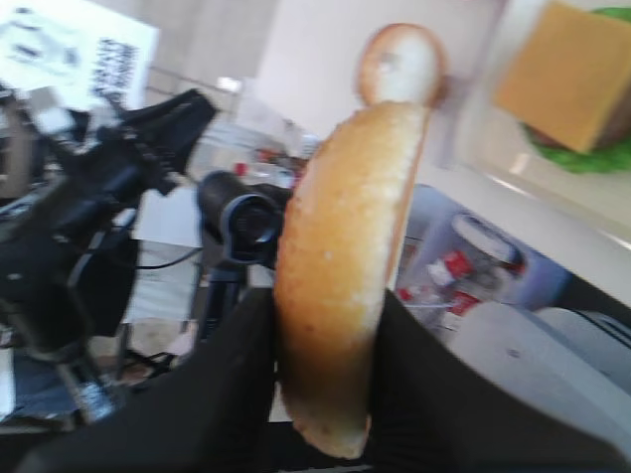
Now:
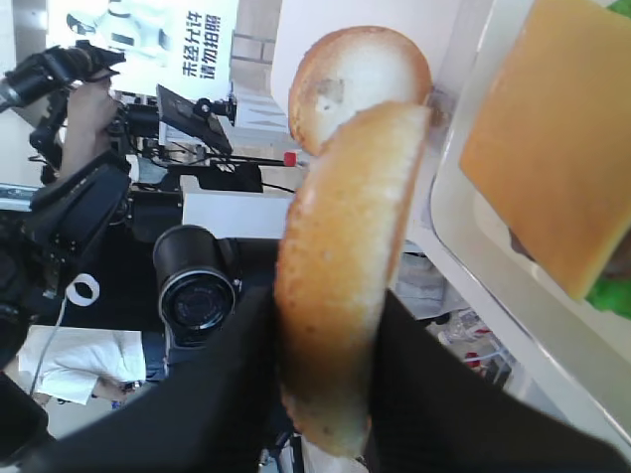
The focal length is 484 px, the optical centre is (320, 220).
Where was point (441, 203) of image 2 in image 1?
[458, 140]
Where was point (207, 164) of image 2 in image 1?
hidden
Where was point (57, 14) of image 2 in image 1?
out of view
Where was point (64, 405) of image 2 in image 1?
out of view
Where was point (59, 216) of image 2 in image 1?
[165, 130]
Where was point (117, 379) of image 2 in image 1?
out of view
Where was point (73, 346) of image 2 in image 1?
out of view
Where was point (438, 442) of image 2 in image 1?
on the gripper
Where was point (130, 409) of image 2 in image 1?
on the gripper
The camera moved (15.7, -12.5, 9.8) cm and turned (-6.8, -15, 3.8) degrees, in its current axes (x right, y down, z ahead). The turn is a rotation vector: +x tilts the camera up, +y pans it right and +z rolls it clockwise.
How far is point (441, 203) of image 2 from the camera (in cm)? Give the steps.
Match in image 1: (458, 140)
Lens distortion: small
With the camera's turn undone = (458, 140) rotated by (6.8, 15, -3.8) degrees = (608, 50)
Shift in x = 608 - 441 = 167 px
Pixels from centre = 608 - 320 = 288 px
Depth = (focal length * move right - pixels from centre * move ahead) / shift = (484 * 15.7 - 288 * 9.8) / 167 = (7598.8 - 2822.4) / 167 = 4776.4 / 167 = 28.6 cm
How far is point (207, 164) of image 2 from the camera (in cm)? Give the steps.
Match in image 1: hidden, so can't triangulate
Estimated depth ≈ 278.0 cm
